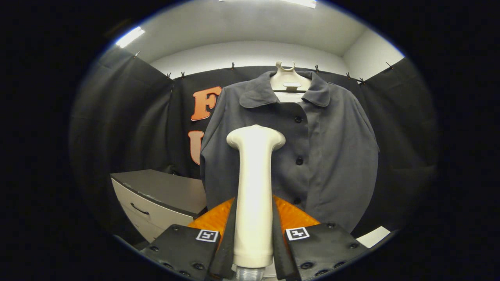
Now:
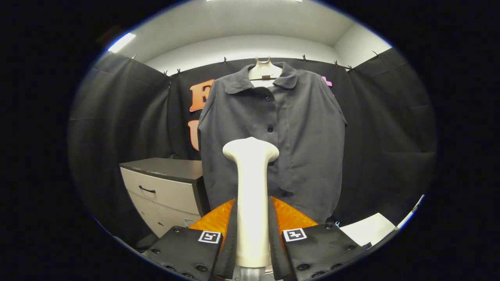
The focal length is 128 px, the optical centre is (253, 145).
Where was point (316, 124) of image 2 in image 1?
[350, 154]
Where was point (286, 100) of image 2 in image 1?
[319, 122]
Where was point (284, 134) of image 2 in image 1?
[316, 167]
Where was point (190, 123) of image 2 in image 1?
[190, 134]
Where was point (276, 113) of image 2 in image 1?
[308, 140]
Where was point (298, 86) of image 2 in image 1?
[331, 105]
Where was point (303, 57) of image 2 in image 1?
[315, 67]
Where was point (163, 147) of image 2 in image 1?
[160, 157]
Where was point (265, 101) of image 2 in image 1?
[293, 122]
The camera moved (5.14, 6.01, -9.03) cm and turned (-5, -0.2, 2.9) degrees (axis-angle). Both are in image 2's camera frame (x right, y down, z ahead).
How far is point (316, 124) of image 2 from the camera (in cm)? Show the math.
In image 1: (350, 154)
Lens distortion: too large to triangulate
Depth by eye ~ 32.8 cm
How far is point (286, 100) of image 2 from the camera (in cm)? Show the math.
In image 1: (319, 122)
Lens distortion: too large to triangulate
Depth by eye ~ 34.5 cm
